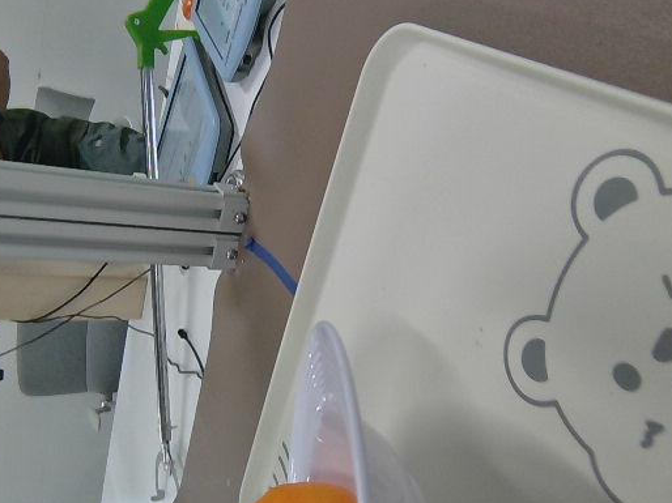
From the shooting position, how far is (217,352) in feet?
1.708

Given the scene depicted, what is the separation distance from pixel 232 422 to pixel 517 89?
350 millimetres

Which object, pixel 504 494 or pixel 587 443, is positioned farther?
pixel 504 494

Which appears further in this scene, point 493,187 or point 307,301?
point 307,301

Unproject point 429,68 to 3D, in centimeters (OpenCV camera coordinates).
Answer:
(4.5, -8.8, 29.3)

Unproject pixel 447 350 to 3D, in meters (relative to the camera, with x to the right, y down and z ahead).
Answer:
(0.050, 0.045, 0.274)

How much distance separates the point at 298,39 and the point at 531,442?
30.8 cm

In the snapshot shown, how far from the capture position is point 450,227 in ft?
0.909

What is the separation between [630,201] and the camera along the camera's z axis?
0.205 metres

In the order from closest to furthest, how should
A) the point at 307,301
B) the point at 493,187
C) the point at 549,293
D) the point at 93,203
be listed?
1. the point at 549,293
2. the point at 493,187
3. the point at 307,301
4. the point at 93,203

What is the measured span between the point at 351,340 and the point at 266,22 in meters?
0.347

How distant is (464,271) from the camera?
26.8 cm

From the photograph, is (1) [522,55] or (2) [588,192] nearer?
(2) [588,192]

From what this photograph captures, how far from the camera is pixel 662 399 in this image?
0.192m

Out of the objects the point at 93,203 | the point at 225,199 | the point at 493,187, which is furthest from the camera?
the point at 225,199

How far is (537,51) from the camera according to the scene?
243 millimetres

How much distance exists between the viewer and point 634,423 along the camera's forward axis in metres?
0.199

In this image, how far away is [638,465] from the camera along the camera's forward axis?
19.7 centimetres

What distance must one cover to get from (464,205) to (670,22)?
102 mm

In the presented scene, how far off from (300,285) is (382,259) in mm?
72

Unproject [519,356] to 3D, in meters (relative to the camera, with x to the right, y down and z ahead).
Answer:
(0.072, 0.041, 0.240)

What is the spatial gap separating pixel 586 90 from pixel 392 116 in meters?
0.118

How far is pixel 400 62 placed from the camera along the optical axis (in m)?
0.312
